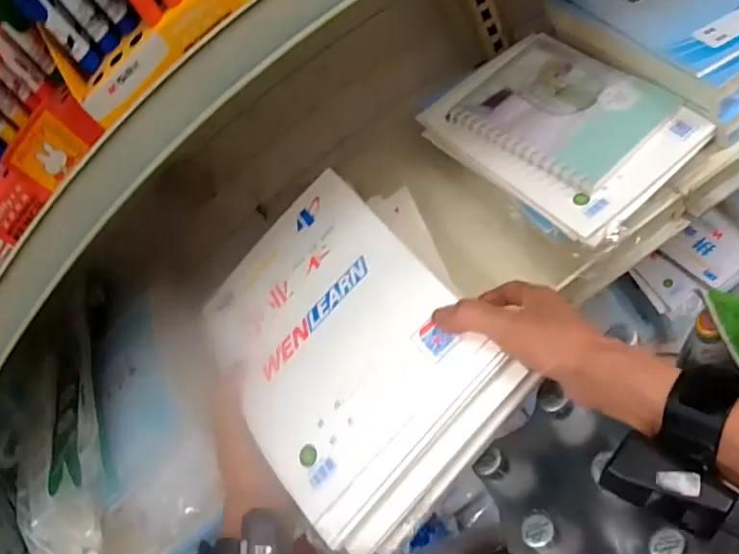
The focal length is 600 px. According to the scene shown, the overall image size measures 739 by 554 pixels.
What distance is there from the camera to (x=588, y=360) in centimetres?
33.0

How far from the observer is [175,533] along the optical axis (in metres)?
0.472

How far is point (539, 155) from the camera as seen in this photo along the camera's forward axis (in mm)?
529

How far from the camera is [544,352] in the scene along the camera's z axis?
34.8 cm

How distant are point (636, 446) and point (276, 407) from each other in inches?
10.30

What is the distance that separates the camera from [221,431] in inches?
18.19

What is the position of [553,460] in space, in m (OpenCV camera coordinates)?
(0.152, 0.157, 0.473)

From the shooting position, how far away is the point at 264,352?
472mm

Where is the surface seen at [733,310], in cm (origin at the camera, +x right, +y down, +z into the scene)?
(28.9, 2.3, 41.4)

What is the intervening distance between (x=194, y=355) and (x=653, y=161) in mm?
443

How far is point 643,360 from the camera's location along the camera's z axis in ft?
1.017

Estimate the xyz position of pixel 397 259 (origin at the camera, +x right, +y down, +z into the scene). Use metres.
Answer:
(0.020, -0.012, 0.437)

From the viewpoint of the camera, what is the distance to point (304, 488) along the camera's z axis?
1.272ft

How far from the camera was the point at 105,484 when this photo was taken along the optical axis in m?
0.486
